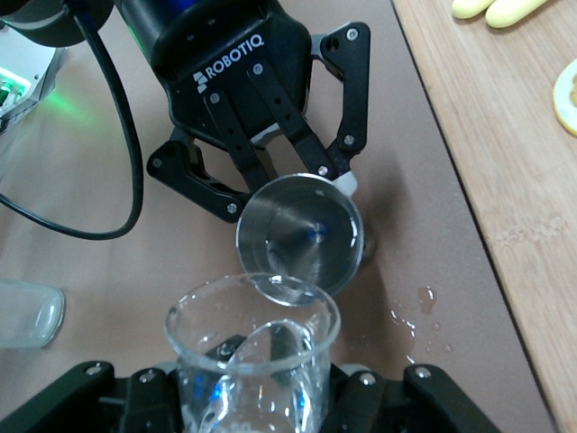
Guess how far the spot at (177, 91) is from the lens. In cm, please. Approximately 17.2 centimeters.
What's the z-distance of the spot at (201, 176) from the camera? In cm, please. The spot at (201, 176) sits about 18.8 centimeters away.
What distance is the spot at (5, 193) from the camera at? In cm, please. 64.2 centimeters or so.
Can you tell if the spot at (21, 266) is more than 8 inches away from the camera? yes
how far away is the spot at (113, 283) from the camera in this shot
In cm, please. It's 37.6 centimeters away.
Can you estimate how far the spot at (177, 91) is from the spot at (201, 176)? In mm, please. Straight line: 44 millimeters.
